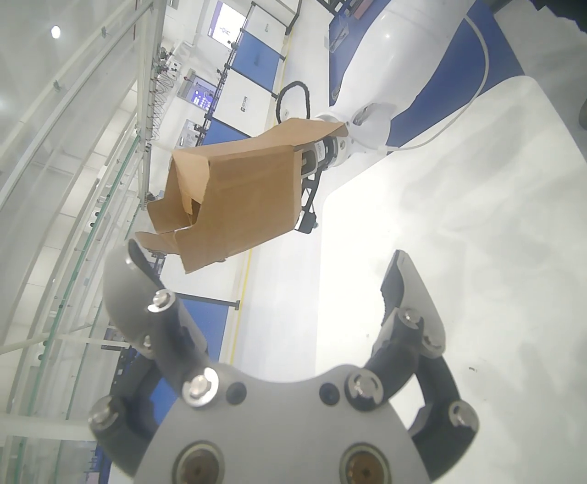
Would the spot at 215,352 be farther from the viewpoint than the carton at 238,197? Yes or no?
Yes.
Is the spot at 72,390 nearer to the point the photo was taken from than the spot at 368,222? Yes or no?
No.
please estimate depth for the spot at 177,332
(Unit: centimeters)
7
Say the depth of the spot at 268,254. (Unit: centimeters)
283
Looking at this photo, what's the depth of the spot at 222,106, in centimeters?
381
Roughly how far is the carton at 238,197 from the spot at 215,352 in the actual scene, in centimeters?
320
